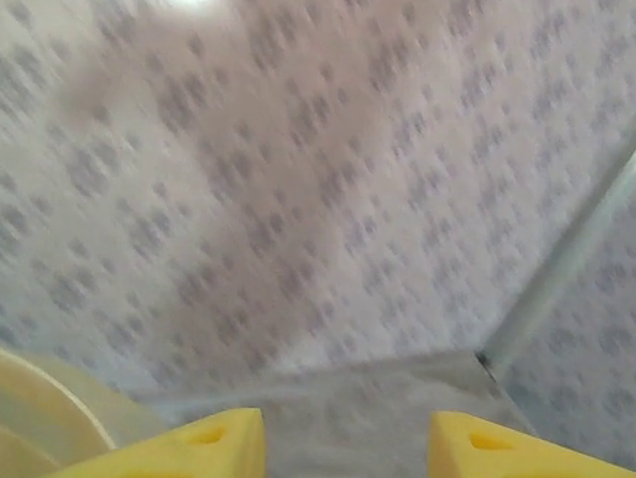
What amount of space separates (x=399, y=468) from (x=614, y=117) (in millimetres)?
510

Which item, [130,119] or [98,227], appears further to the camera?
[98,227]

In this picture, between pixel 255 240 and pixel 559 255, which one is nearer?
pixel 255 240

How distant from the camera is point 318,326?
71.8cm

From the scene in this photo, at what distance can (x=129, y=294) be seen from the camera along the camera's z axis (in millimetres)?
555

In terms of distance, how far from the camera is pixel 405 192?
628 millimetres

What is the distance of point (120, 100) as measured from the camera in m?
0.43

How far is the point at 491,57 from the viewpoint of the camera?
1.820ft

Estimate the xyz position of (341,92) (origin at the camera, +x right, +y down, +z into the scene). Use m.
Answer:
(0.021, -0.130, 0.508)

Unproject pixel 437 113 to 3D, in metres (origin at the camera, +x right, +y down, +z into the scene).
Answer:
(0.121, -0.127, 0.572)

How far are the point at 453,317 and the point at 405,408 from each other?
0.16 metres

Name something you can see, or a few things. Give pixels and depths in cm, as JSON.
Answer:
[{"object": "papered wall", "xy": [375, 95], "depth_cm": 52.5}]

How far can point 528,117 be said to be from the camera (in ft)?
2.08

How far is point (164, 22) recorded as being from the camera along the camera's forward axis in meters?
0.41

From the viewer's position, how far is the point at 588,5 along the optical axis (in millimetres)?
564

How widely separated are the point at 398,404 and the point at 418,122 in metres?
0.40

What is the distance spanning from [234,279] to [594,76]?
46.3cm

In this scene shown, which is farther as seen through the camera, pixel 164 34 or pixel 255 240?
pixel 255 240
